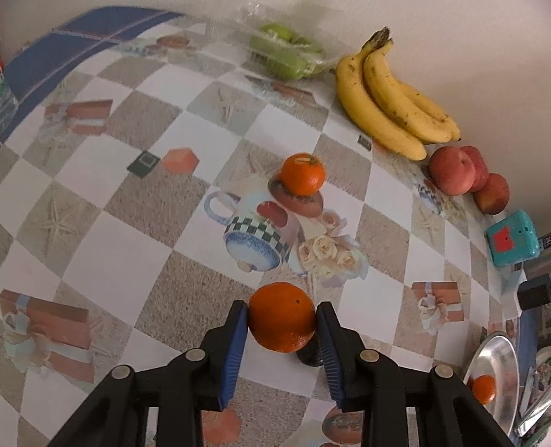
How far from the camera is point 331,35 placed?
31.8 centimetres

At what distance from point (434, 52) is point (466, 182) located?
0.218 meters

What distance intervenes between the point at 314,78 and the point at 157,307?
35.2cm

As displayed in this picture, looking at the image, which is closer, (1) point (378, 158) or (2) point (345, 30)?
(1) point (378, 158)

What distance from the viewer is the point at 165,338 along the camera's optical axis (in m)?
0.142

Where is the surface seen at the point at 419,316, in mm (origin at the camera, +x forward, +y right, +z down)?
(213, 146, 92)

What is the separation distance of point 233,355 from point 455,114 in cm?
48.8

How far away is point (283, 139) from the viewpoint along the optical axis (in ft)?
0.804

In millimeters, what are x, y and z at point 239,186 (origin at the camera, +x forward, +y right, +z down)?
(208, -30, -31)

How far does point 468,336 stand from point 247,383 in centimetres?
27.8

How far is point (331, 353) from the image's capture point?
0.281 ft

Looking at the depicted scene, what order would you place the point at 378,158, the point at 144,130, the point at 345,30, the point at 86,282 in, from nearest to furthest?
1. the point at 86,282
2. the point at 144,130
3. the point at 378,158
4. the point at 345,30

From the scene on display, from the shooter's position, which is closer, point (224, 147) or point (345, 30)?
point (224, 147)

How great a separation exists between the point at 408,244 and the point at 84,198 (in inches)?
12.17

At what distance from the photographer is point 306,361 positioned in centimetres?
15.0

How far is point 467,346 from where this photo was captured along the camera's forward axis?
219 mm

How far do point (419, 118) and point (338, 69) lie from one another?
0.121 metres

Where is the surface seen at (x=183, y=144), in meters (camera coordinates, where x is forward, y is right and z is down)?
(0.207, -0.081, -0.071)

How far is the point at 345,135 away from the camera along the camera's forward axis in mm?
282

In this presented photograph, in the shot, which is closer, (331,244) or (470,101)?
(331,244)

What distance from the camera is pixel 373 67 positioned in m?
0.260

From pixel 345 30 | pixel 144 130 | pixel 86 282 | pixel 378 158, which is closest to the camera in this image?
pixel 86 282

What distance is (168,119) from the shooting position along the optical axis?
0.212 metres
